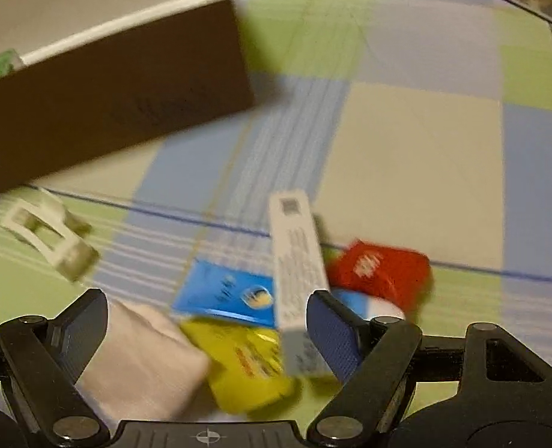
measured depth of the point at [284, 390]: 244 millimetres
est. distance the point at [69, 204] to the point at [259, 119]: 185 millimetres
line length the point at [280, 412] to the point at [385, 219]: 153 millimetres
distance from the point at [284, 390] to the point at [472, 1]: 479 millimetres
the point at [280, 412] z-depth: 257 millimetres
